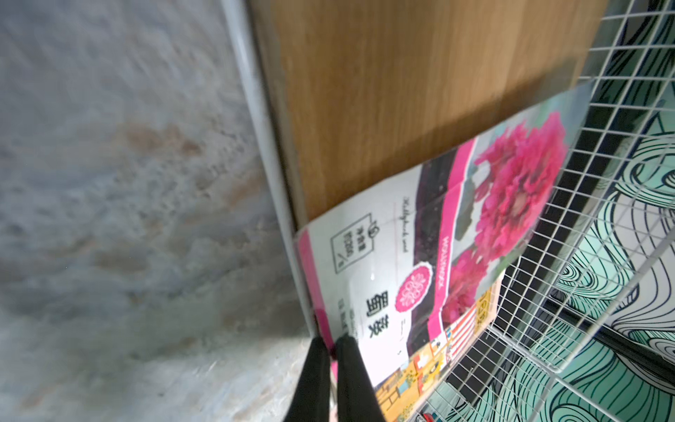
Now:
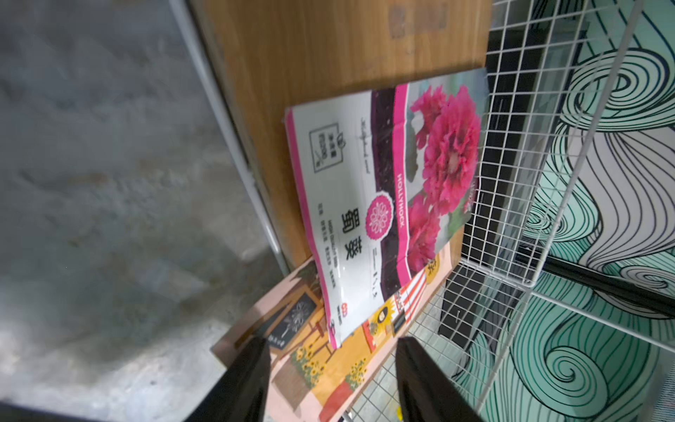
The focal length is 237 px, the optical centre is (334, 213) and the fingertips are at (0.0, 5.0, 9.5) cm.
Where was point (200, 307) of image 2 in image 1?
[248, 414]
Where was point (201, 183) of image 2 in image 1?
[270, 320]
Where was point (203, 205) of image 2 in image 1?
[268, 336]
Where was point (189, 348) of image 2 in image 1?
out of view
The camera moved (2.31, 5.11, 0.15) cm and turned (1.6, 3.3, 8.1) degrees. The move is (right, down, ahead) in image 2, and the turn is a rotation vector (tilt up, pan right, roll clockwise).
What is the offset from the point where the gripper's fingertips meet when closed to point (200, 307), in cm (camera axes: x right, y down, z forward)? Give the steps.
In image 1: (248, 414)
Lens distortion: small
Corrected for the turn = (248, 414) rotated by (-1.6, -3.3, -8.1) degrees = (261, 442)
Shift in y = 442 - 307 = 135 px
Pixels from centre = 442 - 213 = 229 px
Depth = (focal length × move down - pixels from centre × move ahead) / shift = (237 × 5.11 - 229 × 0.15) / 135 = (1211.07 - 34.35) / 135 = 1176.72 / 135 = 8.7 cm
Right of the camera ≈ -5.0 cm
Down from the camera ≈ 3.3 cm
From the fingertips = (right, down, depth) - fingertips = (-5.0, 3.3, 8.7) - (0.0, 5.0, 9.5) = (-5.0, -1.7, -0.8) cm
Between the fingers? no
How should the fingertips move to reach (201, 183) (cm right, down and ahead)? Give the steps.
In image 1: (270, 320)
Lens distortion: small
Corrected for the turn = (270, 320) rotated by (-1.6, -3.3, -8.1) degrees = (271, 339)
Shift in y = 339 - 183 = 156 px
Pixels from centre = 339 - 213 = 126 px
Depth = (focal length × move down - pixels from centre × move ahead) / shift = (237 × 5.11 - 126 × 0.15) / 156 = (1211.07 - 18.9) / 156 = 1192.17 / 156 = 7.6 cm
Right of the camera = (x - centre x) × depth / focal length = (201 - 334) × 7.6 / 237 = -4.3 cm
Down from the camera = (y - centre y) × depth / focal length = (183 - 213) × 7.6 / 237 = -1.0 cm
From the fingertips = (right, down, depth) - fingertips = (-4.3, -1.0, 7.6) - (0.0, 5.0, 9.5) = (-4.3, -6.0, -1.9) cm
Between the fingers? no
